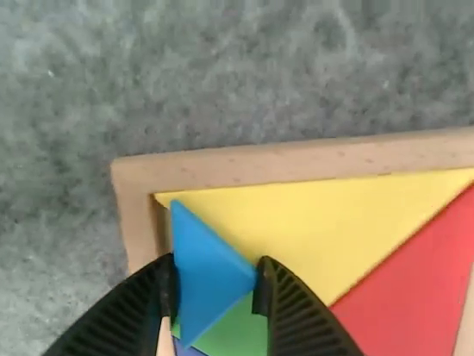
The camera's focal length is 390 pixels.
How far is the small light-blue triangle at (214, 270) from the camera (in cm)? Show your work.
Physical size ≈ 2.3 cm
Edges: (177, 274), (253, 267)
Size in the image = √((253 − 177)² + (274 − 267)²) = 76 px
Distance = focal length × physical size / size in the image = 390 × 2.3 / 76 = 11.8 cm
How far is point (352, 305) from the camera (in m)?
0.132
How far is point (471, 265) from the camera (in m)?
0.127
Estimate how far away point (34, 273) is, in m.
0.132
